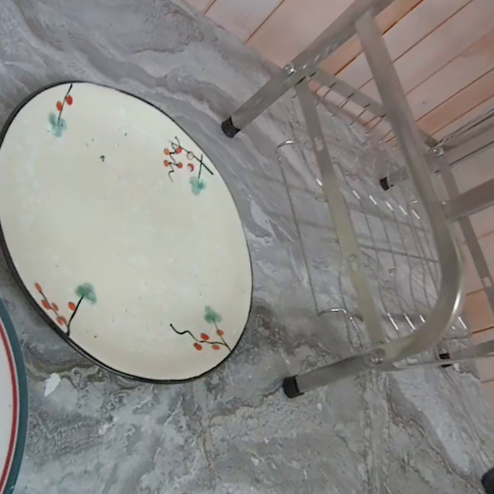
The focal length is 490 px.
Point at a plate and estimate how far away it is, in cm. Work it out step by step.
Position in the image: (121, 233)
Edges: (22, 105), (222, 360)
Size in pixels = sqrt((222 - 22)^2 + (360 - 105)^2) = 324 px
True size: about 19.4 cm
Depth = focal length * true size / size in pixels = 490 * 19.4 / 324 = 29.3 cm
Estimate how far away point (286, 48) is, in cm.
57.6
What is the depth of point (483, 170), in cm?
74.2
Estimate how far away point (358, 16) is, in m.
0.35
